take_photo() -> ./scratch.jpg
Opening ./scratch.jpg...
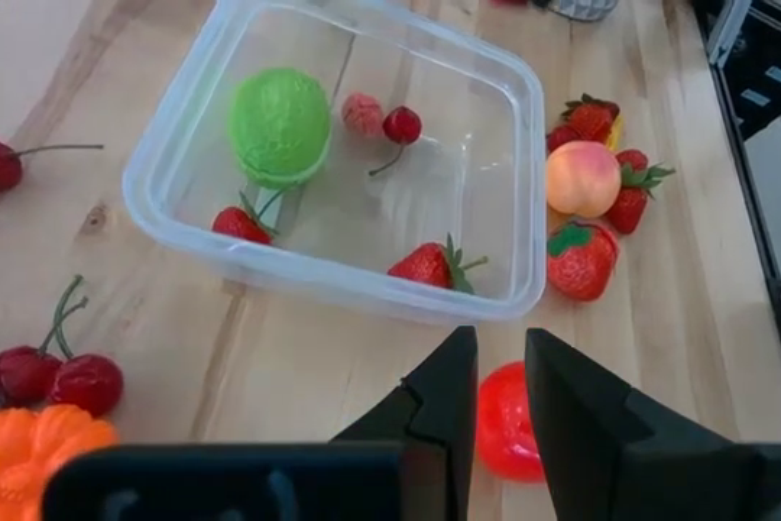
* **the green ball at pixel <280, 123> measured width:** 5.0 centimeters.
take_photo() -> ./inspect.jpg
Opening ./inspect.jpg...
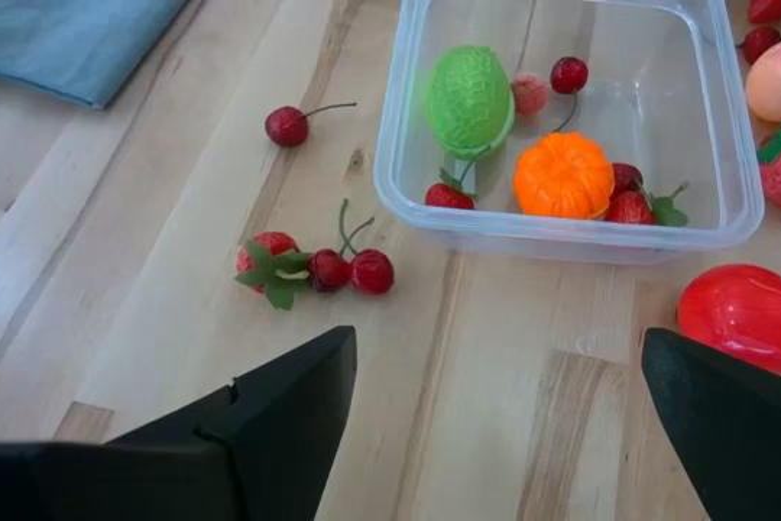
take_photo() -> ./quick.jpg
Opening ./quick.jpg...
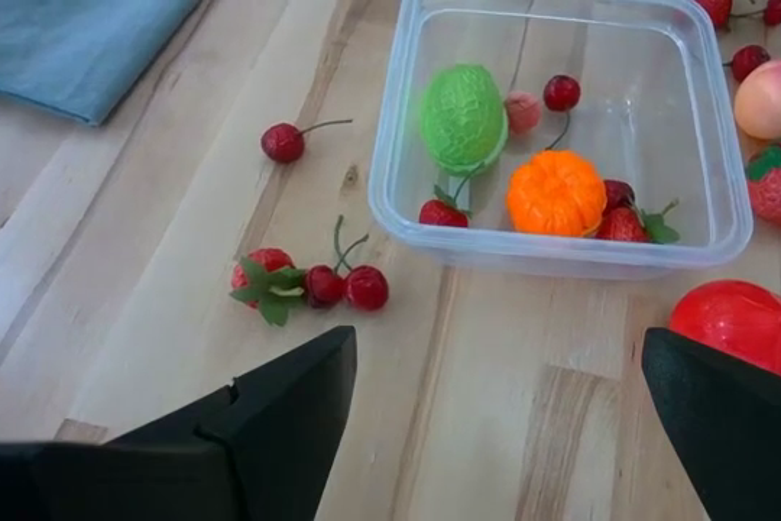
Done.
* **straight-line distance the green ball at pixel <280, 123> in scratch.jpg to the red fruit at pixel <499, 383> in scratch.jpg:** 16.0 centimeters.
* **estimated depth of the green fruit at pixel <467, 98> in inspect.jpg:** 24.0 centimeters.
